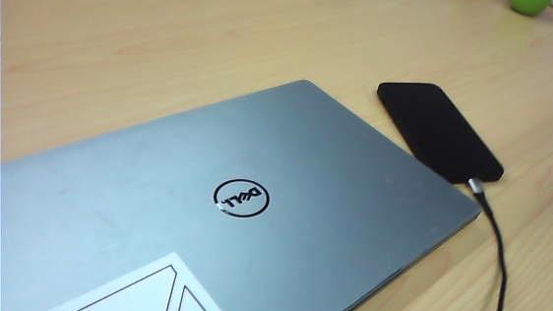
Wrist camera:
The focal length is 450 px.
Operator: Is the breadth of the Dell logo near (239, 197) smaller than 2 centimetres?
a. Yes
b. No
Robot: b
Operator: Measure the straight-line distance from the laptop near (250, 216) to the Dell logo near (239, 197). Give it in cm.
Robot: 2.0 centimetres
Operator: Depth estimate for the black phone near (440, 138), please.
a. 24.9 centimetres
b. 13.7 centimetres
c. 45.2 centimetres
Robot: c
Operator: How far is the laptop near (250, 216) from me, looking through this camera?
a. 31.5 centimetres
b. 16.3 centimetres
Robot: a
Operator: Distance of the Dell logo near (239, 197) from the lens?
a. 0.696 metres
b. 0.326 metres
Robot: b
